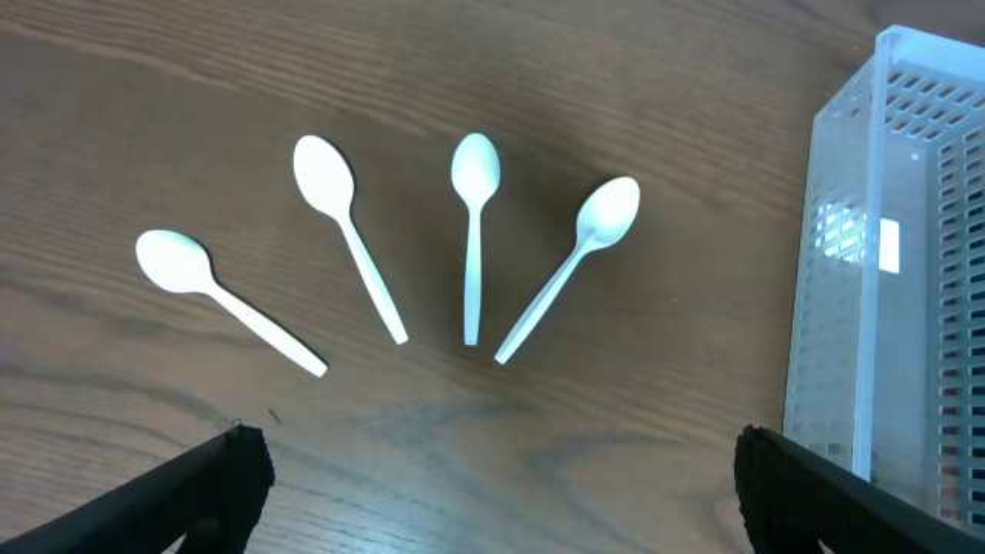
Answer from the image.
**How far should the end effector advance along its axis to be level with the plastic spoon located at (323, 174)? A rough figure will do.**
That'd be 29 centimeters.

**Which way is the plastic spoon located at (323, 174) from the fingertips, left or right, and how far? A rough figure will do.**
It comes to 13 centimeters to the left.

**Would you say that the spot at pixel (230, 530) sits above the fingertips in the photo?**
No.

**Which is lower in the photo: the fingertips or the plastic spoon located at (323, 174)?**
The fingertips are lower in the photo.

